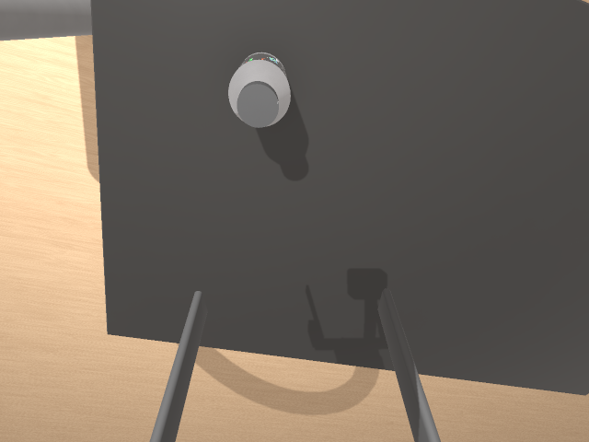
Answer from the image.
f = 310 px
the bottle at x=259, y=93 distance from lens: 21.5 centimetres.
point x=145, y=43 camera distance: 30.1 centimetres.
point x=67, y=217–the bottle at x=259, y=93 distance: 118.0 centimetres.
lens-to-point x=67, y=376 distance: 159.2 centimetres.
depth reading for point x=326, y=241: 44.7 centimetres.
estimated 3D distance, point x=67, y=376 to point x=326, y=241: 185.9 centimetres.
